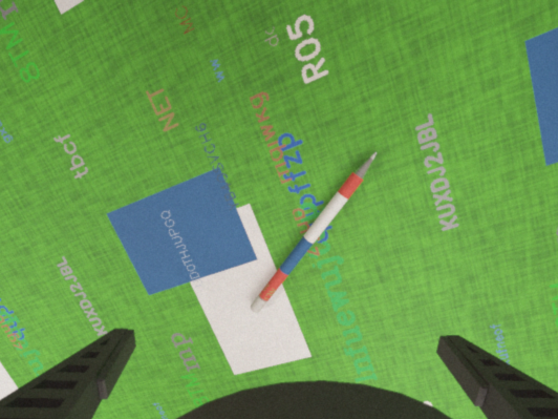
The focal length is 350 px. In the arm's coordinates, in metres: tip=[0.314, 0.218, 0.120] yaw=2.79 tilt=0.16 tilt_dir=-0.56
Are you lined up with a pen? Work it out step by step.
Pen: at (312, 234)
Spot straight below the gripper: (301, 245)
Offset right in the image ≈ 0.006 m
Offset up in the image ≈ 0.007 m
Image right, in the arm's axes = (cos(yaw), sin(yaw)) = (cos(2.79), sin(2.79)) = (-0.939, 0.344)
Image up, in the arm's axes = (-sin(yaw), cos(yaw)) = (-0.344, -0.939)
Move = offset right * image right + offset up * image up = 0.006 * (-0.939, 0.344) + 0.007 * (-0.344, -0.939) = (-0.008, -0.005) m
New position = tip + move = (0.314, 0.218) + (-0.008, -0.005) = (0.306, 0.213) m
Length of the move = sqrt((-0.008)^2 + (-0.005)^2) = 0.009 m
Lined up (within 0.02 m)? 0.009 < 0.02, so yes
